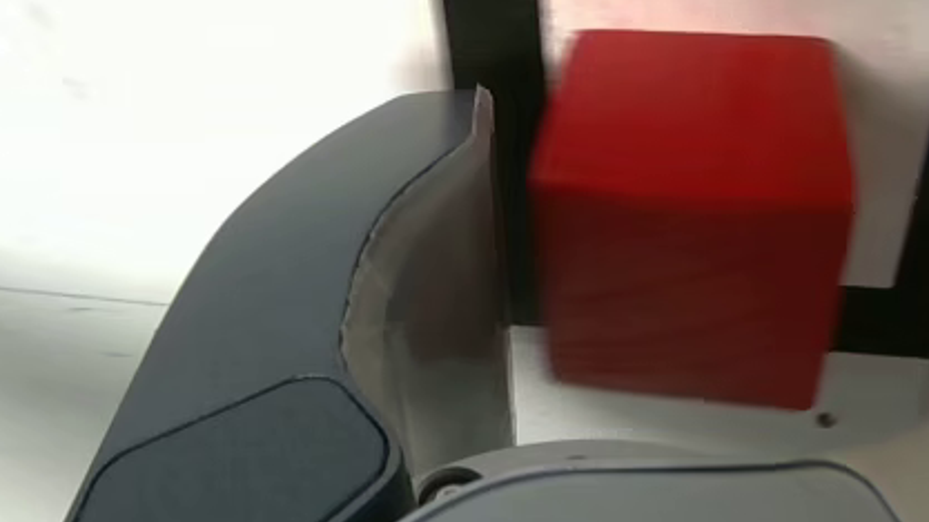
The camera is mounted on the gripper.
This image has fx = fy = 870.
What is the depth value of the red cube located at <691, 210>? The red cube located at <691, 210> sits about 10.9 cm away.
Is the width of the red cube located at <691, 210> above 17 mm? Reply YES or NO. YES
